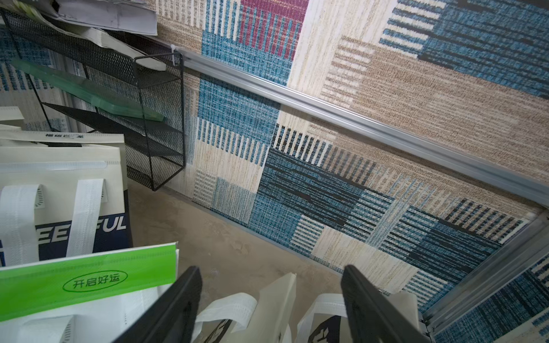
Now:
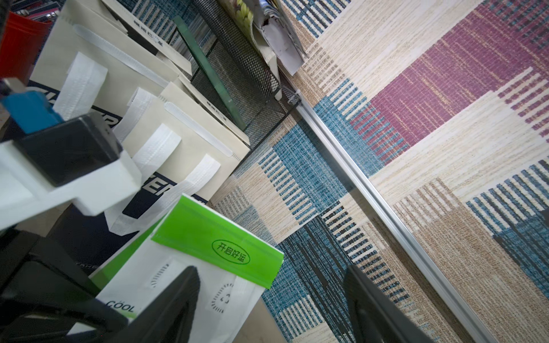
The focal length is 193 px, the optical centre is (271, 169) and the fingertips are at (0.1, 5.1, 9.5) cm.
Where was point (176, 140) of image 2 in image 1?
[32, 190]
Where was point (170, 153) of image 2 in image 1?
[33, 204]
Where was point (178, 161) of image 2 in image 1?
[57, 202]
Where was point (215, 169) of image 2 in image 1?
[100, 186]
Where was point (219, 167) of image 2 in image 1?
[103, 182]
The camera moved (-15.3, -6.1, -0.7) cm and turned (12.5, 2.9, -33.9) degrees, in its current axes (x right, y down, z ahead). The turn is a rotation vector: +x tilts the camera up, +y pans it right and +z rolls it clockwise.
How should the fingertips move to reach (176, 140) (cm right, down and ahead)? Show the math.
In image 1: (32, 190)
Lens distortion: small
Corrected for the turn = (32, 190) rotated by (-12.5, -2.9, 33.9) degrees = (33, 87)
Parallax in x = 33 − 176 = -143 px
Pixels from centre = 33 − 271 = -238 px
Depth = (focal length × move right − pixels from centre × move ahead) / parallax = (193 × (-15.3) − (-238) × (-0.7)) / (-143) = (-2952.9 − 166.6) / (-143) = -3119.5 / (-143) = 21.8 cm
Right of the camera ≈ -10.7 cm
Down from the camera ≈ -3.1 cm
From the fingertips = (right, down, depth) − fingertips = (-10.7, -3.1, 21.8) − (0.1, 5.1, 9.5) = (-10.8, -8.2, 12.3) cm
Between the fingers? no
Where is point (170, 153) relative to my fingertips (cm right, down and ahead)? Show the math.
In image 1: (33, 204)
Lens distortion: small
Corrected for the turn = (33, 204) rotated by (-12.5, -2.9, 33.9) degrees = (22, 98)
Parallax in x = 22 − 170 = -148 px
Pixels from centre = 22 − 271 = -249 px
Depth = (focal length × move right − pixels from centre × move ahead) / parallax = (193 × (-15.3) − (-249) × (-0.7)) / (-148) = (-2952.9 − 174.3) / (-148) = -3127.2 / (-148) = 21.1 cm
Right of the camera = (x − centre x) × depth / focal length = (170 − 271) × 21.1 / 193 = -11.0 cm
Down from the camera = (y − centre y) × depth / focal length = (153 − 169) × 21.1 / 193 = -1.7 cm
From the fingertips = (right, down, depth) − fingertips = (-11.0, -1.7, 21.1) − (0.1, 5.1, 9.5) = (-11.1, -6.8, 11.6) cm
Between the fingers? no
